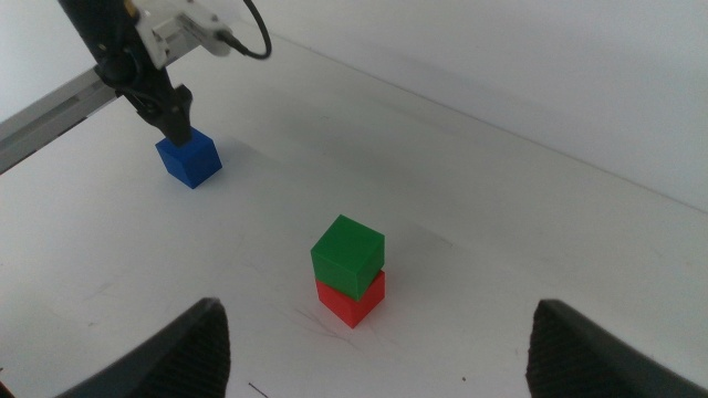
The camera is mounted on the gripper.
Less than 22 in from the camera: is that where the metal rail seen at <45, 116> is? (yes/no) No.
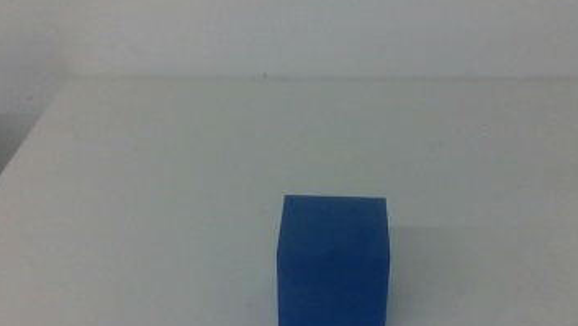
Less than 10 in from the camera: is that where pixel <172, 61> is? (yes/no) No.
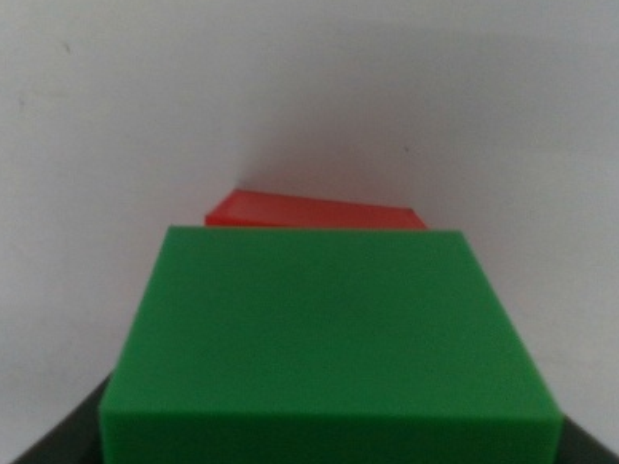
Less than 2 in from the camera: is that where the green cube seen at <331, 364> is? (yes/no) No.
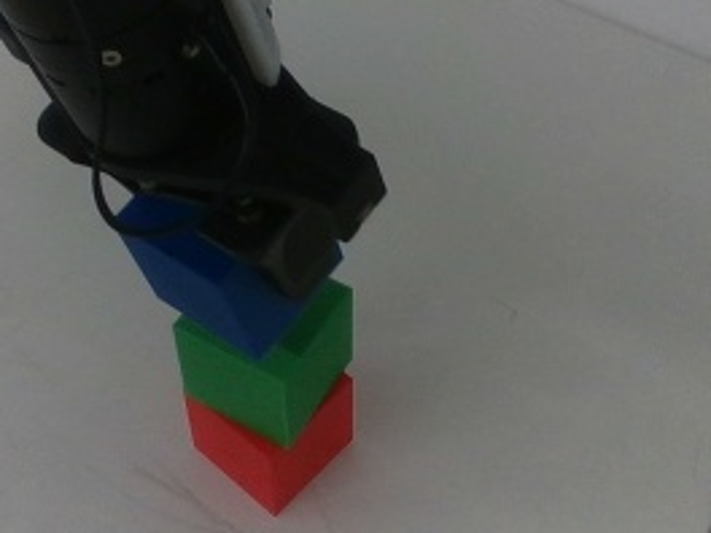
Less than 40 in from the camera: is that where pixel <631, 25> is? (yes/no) Yes.
